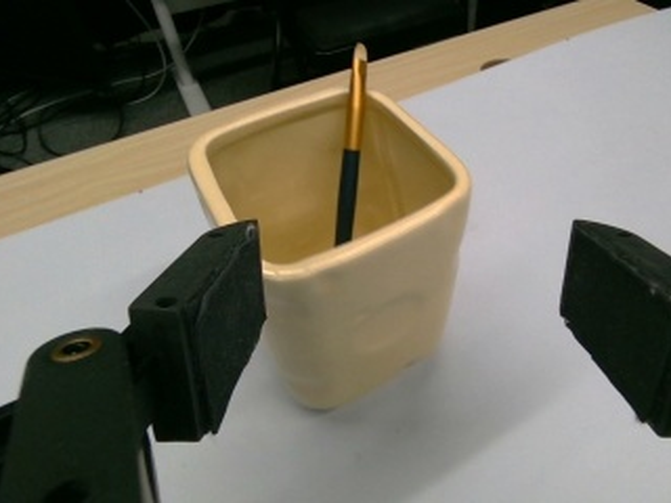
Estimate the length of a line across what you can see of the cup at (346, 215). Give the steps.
True size ≈ 12.6 cm
Opposite edges: (294, 102), (414, 360)
Apparent size = √((414 - 294)² + (360 - 102)²) = 285 px
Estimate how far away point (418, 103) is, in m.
0.38
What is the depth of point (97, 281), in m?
0.27
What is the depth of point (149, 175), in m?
0.35
